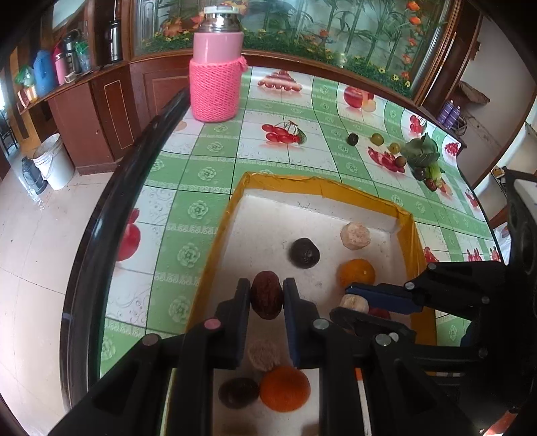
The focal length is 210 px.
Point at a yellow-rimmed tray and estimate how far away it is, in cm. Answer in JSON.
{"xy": [408, 235], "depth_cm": 18.0}
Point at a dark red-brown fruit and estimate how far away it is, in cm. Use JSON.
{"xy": [266, 298], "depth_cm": 11.2}
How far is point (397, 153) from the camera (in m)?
0.329
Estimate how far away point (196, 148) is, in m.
0.242
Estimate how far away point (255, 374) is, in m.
0.125
